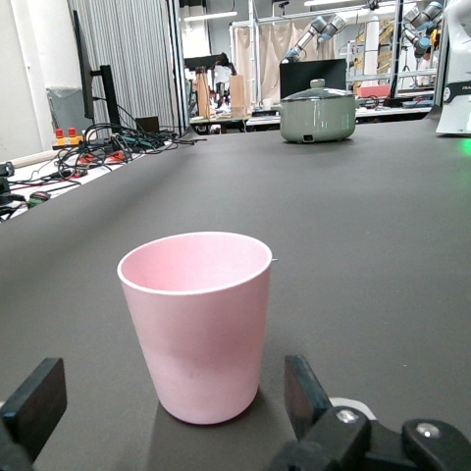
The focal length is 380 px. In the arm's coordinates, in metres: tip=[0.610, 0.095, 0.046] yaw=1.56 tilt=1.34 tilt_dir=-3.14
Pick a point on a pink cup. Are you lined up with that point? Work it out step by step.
Pink cup: at (185, 350)
Where the gripper would land if lowered straight down: (188, 453)
Offset right in the picture ~ 0.004 m
Offset up in the picture ~ 0.009 m
Picture right, in the arm's axes = (cos(yaw), sin(yaw)) = (cos(1.56), sin(1.56)) = (0.011, 1.000)
Picture up, in the arm's axes = (-sin(yaw), cos(yaw)) = (-1.000, 0.011)
Move = offset right * picture right + offset up * picture up = 0.004 * (0.011, 1.000) + 0.009 * (-1.000, 0.011) = (-0.009, 0.004) m
Goal = tip + move = (0.610, 0.095) + (-0.009, 0.004) = (0.601, 0.099) m
Length of the move = sqrt((-0.009)**2 + 0.004**2) = 0.010 m
Lined up (within 0.02 m)? 0.010 < 0.02, so yes
